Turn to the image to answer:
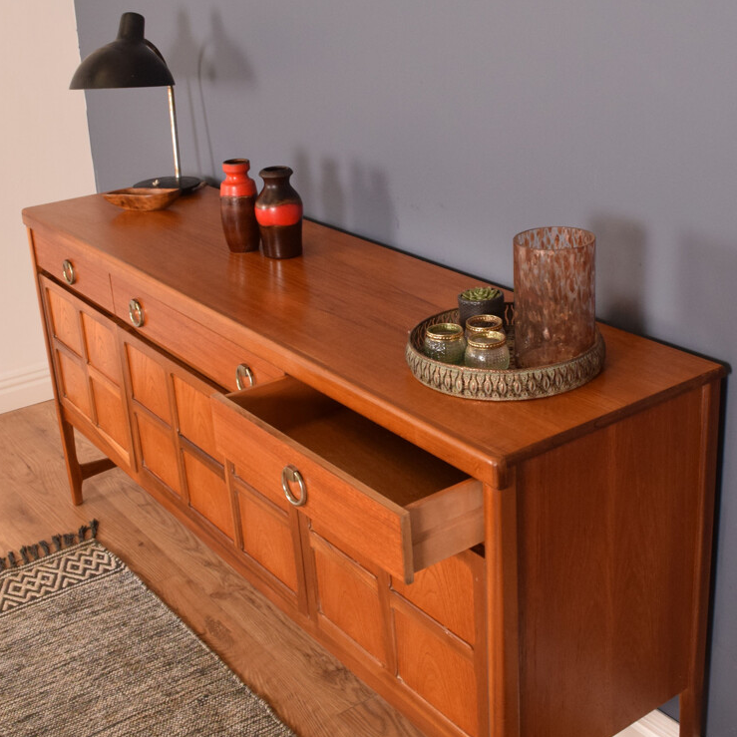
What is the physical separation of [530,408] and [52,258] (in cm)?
144

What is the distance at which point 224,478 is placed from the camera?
6.14 ft

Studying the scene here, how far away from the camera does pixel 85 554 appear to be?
7.90ft

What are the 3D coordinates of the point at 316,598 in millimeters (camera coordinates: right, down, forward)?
(-88, 389, 1682)

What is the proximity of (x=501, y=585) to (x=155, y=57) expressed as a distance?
5.00ft

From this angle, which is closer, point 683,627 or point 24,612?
point 683,627

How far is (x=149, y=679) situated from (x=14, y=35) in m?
1.95

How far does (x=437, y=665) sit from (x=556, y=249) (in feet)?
2.01

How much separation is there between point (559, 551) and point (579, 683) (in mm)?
232

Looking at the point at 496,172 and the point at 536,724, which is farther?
the point at 496,172

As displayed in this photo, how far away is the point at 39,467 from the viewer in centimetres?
285

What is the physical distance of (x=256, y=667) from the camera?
1983 mm

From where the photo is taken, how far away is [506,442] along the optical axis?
1179 millimetres

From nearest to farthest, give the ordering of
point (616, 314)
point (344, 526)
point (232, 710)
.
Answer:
point (344, 526) < point (616, 314) < point (232, 710)

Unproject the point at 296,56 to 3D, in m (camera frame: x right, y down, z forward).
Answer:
(-0.15, -0.65, 2.09)

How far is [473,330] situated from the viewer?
1.35 m

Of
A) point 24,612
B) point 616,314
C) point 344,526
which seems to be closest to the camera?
point 344,526

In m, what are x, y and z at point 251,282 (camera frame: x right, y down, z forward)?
(-0.21, -0.15, 1.80)

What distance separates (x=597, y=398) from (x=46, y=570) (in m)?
1.58

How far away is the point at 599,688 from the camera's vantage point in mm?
1404

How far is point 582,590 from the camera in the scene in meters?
1.32

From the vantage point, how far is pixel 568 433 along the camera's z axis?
1205 millimetres
